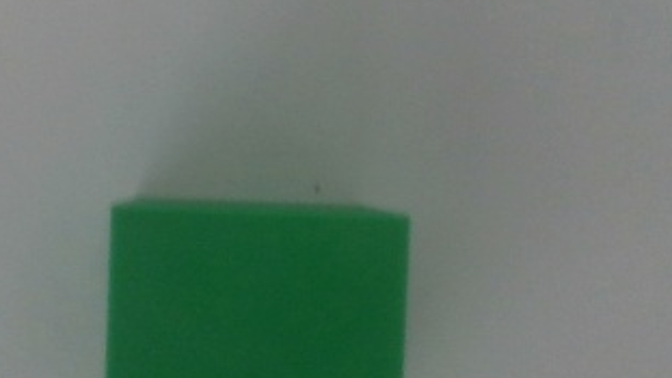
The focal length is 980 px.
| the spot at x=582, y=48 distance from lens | 0.222m |
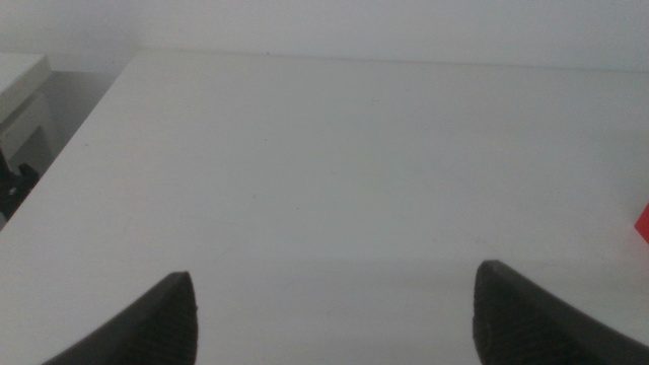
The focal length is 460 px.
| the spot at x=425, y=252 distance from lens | 0.330m |
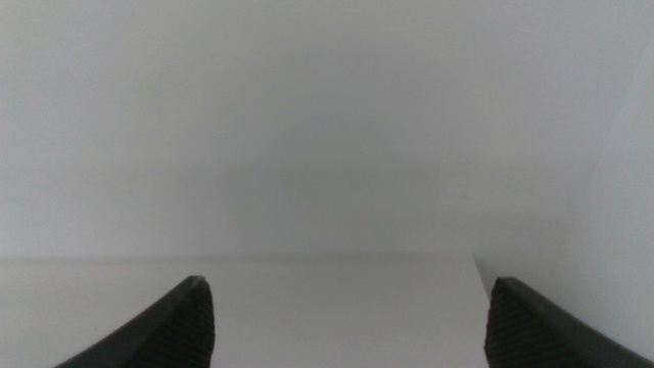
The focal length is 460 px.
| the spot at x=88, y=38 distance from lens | 0.526m |
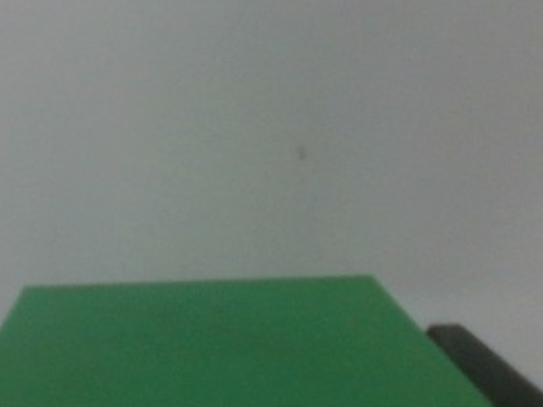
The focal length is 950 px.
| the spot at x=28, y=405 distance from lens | 0.097m |
